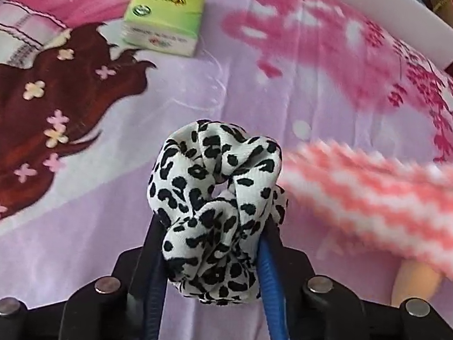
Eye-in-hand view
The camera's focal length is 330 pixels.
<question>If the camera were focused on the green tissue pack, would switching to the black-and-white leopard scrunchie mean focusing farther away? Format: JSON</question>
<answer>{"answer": "no"}</answer>
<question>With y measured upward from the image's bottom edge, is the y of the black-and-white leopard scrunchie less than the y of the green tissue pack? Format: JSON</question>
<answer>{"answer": "yes"}</answer>
